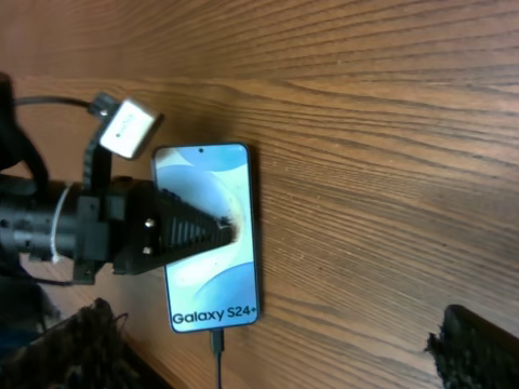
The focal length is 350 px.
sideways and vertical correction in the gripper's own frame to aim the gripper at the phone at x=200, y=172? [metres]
Shift 0.068 m to the left and 0.029 m down.
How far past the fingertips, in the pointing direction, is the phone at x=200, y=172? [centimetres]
About 18.6 cm, forward only.
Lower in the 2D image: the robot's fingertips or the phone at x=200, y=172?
The robot's fingertips are lower in the 2D image.
